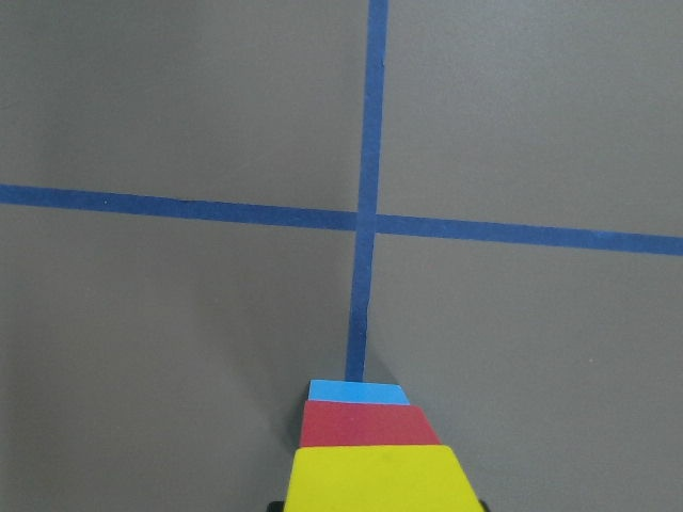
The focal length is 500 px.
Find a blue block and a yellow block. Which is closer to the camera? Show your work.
Blue block: pixel (347, 392), depth: about 24.7 cm
Yellow block: pixel (345, 479), depth: about 14.6 cm
Depths: 14.6 < 24.7
Answer: yellow block
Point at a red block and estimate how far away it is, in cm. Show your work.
Location: (333, 424)
Endpoints: (303, 423), (428, 423)
Apparent size = 428 - 303 = 125 px
Physical size: about 5.0 cm
Depth = focal length * physical size / apparent size = 500 * 5.0 / 125 = 20.0 cm
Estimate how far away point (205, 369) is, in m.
0.264
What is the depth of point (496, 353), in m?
0.266
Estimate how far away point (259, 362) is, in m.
0.264
